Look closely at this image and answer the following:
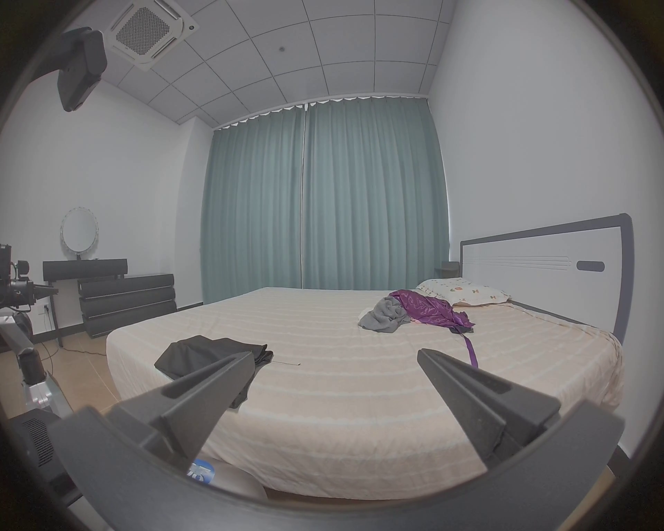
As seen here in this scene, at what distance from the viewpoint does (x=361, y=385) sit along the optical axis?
0.367m

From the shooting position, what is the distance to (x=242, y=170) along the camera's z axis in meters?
2.185

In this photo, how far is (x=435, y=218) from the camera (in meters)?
1.805

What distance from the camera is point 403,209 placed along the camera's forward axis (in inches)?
72.98

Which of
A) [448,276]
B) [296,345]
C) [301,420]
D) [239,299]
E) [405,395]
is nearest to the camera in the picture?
[301,420]

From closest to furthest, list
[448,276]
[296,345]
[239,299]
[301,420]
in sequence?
[301,420]
[296,345]
[239,299]
[448,276]

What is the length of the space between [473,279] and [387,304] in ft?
3.564

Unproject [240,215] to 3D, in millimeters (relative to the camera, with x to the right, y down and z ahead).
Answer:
(-1227, -673, 2203)

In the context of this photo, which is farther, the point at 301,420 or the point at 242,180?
the point at 242,180

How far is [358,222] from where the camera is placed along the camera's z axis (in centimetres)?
194.7

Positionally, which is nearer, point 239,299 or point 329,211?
point 239,299

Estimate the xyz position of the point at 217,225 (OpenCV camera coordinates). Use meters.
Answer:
(-1.635, -0.580, 2.270)

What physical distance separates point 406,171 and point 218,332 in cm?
224.4

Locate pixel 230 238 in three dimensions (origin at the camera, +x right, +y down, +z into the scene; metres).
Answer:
(-1.378, -0.373, 2.236)

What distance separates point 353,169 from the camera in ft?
6.317

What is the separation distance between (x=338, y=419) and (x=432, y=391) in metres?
0.214

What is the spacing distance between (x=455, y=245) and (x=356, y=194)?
1218 millimetres

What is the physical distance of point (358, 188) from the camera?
1926 mm

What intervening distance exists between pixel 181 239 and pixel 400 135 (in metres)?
3.154

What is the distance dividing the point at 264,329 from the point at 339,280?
1378 mm

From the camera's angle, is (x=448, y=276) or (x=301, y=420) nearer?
(x=301, y=420)

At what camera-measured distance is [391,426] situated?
24.1 centimetres

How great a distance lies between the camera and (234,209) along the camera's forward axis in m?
2.217
